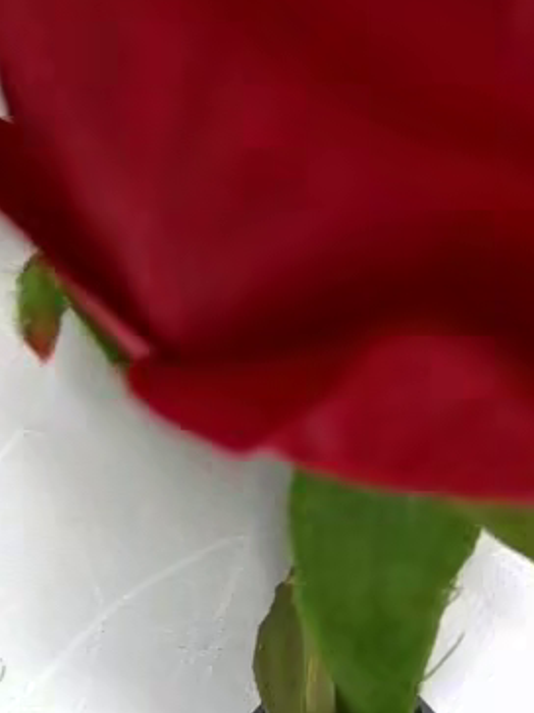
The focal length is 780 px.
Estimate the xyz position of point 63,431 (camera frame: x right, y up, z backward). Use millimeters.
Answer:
(-26, -10, -102)

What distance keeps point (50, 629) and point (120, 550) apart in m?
0.02

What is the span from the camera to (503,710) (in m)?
0.11

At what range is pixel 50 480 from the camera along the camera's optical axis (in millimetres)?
104

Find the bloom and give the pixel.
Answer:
(377, 61)

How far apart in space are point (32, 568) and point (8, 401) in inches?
0.97

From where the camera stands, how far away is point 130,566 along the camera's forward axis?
0.353ft

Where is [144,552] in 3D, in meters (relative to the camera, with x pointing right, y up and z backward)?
(-0.016, -0.027, -0.107)

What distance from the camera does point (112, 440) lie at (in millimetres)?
101

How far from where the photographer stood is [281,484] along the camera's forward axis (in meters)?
0.09

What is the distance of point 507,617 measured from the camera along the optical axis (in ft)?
0.33

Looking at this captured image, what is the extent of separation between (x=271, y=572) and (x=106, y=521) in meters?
0.02

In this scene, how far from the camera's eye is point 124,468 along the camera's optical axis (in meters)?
0.10

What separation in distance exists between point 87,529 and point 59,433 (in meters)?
0.01

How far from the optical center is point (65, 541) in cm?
10.7
